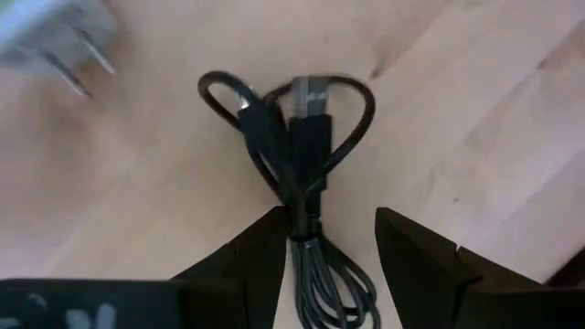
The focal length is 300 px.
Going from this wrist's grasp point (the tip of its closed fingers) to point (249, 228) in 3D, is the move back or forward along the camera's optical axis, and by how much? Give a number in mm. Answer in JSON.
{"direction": "back", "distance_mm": 28}

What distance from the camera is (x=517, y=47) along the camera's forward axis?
4.82 inches

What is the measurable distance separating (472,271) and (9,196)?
14.6 cm

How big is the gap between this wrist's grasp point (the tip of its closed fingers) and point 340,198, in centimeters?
1.8

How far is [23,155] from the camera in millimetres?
103

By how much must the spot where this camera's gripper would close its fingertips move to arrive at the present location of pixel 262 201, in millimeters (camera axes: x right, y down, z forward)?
(-23, -6, 10)

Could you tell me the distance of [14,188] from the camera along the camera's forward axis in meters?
0.105

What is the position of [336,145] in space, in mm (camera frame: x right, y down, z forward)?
(17, -9, 120)

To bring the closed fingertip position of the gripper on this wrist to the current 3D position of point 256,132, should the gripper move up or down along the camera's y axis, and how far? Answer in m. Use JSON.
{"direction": "up", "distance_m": 0.031}

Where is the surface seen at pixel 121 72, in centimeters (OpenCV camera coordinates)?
(-6.1, -3.4, 10.3)

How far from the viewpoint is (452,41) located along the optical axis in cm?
11.8

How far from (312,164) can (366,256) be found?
0.056 m

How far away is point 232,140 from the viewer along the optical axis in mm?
113

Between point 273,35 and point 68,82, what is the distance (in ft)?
0.240

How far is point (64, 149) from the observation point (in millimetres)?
105

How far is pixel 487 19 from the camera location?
119mm

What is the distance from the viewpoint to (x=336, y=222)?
4.98 inches

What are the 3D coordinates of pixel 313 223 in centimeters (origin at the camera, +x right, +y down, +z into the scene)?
(0.7, 2.0, 10.6)

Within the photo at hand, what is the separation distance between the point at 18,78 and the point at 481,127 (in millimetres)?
177

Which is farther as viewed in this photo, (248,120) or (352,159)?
(352,159)

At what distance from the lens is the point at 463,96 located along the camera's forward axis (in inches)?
4.87

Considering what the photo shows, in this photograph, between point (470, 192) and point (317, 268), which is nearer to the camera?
point (317, 268)

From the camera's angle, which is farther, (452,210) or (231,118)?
(452,210)
